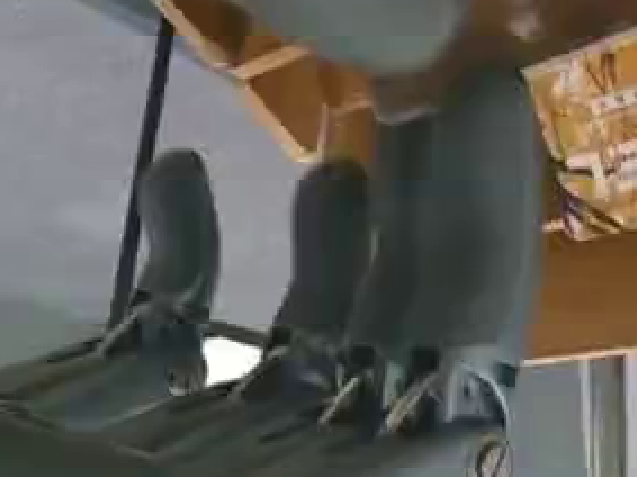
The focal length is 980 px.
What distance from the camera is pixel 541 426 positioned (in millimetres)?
1356

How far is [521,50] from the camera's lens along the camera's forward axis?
13.0cm

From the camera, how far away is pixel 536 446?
4.358 ft

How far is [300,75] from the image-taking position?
18.8cm

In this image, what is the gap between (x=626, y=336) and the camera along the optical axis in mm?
194

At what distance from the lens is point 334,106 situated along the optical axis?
0.194 meters
